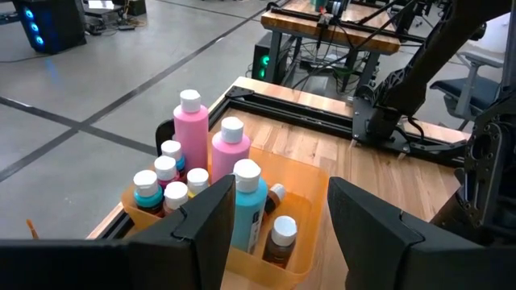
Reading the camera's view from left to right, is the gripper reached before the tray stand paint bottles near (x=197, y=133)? no
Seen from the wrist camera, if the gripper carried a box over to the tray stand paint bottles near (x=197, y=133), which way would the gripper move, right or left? left
